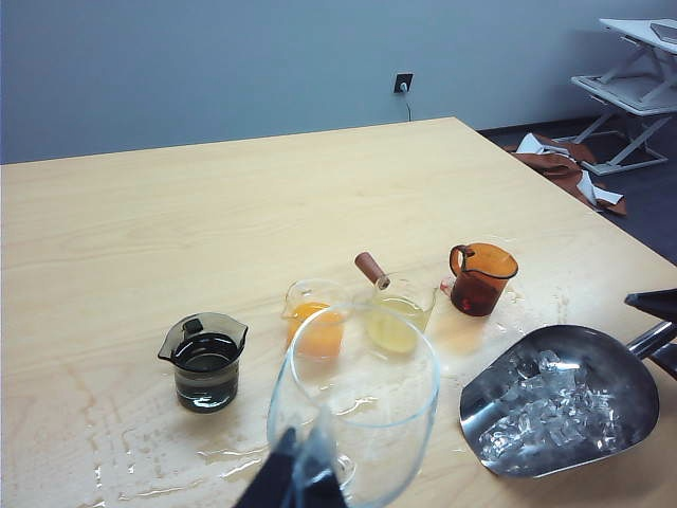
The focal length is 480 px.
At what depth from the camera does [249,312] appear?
0.48m

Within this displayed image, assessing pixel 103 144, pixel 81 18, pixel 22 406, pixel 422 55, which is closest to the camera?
pixel 22 406

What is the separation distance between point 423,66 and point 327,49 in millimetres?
557

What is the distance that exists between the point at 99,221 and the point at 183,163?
16.4 cm

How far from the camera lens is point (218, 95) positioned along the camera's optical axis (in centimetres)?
185.8

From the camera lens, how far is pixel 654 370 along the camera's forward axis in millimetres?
505

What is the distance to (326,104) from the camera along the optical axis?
214.9 centimetres

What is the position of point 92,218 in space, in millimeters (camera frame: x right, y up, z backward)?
(-294, 42, -556)

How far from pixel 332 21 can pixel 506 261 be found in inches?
67.42

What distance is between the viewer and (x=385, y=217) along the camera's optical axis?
2.142 feet

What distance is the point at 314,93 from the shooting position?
2.09 meters

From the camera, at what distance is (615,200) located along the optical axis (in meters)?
2.40

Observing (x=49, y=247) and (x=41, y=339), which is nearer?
(x=41, y=339)

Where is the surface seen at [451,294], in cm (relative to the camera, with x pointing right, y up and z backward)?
(11.8, -4.5, -54.8)

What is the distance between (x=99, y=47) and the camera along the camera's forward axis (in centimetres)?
153.8

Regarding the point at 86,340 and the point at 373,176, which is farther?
the point at 373,176

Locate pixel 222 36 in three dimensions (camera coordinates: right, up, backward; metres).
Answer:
(-0.447, 0.784, -1.730)

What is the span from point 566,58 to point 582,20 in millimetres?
209

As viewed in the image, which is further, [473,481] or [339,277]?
[339,277]

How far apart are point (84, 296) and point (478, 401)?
38.3cm

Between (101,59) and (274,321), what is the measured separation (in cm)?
148.0

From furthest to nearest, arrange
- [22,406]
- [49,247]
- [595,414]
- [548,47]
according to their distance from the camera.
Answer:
[548,47] > [49,247] > [595,414] > [22,406]

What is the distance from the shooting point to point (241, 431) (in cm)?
38.4
